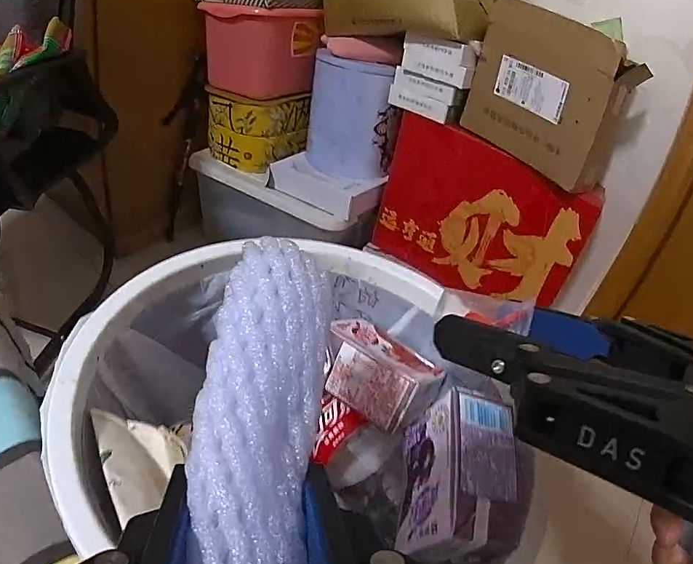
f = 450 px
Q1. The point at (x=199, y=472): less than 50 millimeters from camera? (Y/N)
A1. N.

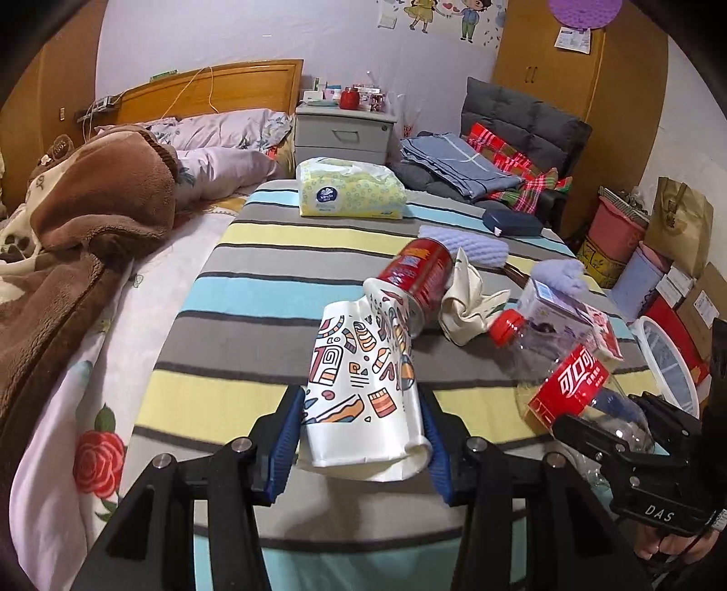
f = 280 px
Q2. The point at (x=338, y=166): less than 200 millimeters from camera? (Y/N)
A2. N.

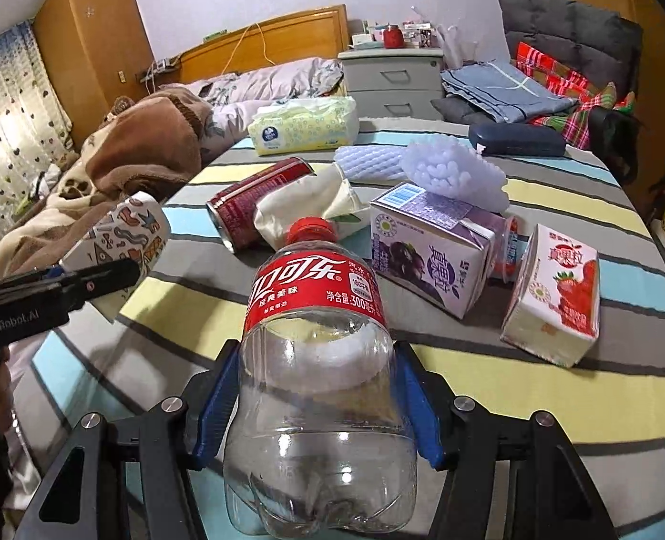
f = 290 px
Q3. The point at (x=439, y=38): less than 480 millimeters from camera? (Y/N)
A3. N.

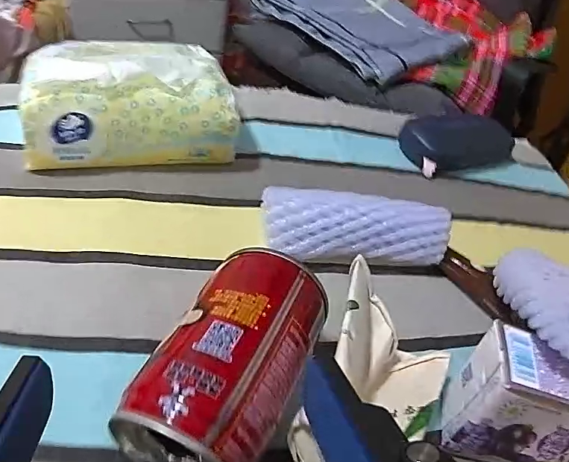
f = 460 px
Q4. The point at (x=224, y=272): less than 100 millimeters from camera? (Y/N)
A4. N.

